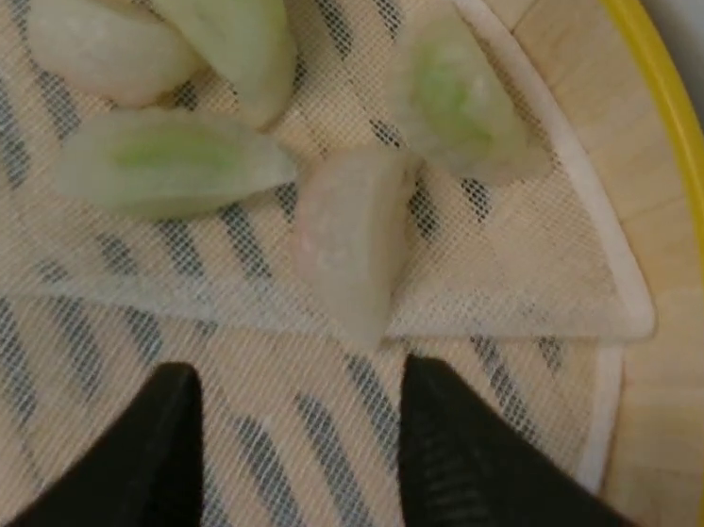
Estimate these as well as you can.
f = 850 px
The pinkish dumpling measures 2.8 cm across.
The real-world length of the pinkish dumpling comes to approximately 4.6 cm.
